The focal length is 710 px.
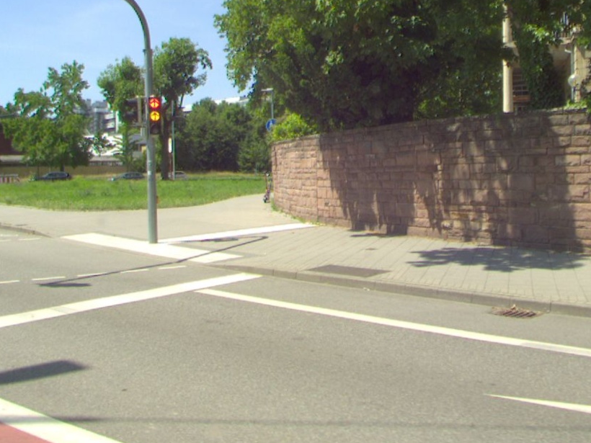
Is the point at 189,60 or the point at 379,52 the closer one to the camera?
the point at 379,52

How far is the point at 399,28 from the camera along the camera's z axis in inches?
643

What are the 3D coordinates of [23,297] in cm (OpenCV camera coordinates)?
(-349, 93, 931)

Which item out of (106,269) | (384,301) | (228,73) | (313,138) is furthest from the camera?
(228,73)

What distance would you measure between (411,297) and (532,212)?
4.35 metres

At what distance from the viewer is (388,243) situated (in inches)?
551

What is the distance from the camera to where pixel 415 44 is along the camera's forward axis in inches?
563

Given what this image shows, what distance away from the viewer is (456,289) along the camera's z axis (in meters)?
9.18

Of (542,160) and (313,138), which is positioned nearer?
(542,160)

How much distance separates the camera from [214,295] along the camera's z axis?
926 cm

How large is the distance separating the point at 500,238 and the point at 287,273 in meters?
4.36

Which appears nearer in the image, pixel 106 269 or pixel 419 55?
pixel 106 269

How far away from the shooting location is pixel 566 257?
11.4 metres

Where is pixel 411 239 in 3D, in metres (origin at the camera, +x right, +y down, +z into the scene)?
(2.38, 0.36, 14.46)

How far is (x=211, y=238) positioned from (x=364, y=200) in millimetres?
3667

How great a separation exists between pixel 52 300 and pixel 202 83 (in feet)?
159

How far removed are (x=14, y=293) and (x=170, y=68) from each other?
45894 millimetres

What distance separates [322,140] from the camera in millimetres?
18590

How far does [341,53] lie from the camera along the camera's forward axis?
1630cm

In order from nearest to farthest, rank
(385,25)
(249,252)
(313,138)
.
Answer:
(249,252) → (385,25) → (313,138)

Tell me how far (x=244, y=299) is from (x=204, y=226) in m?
10.4

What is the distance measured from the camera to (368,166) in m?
16.4

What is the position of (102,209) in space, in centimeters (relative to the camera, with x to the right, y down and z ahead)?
(-693, -41, 2576)
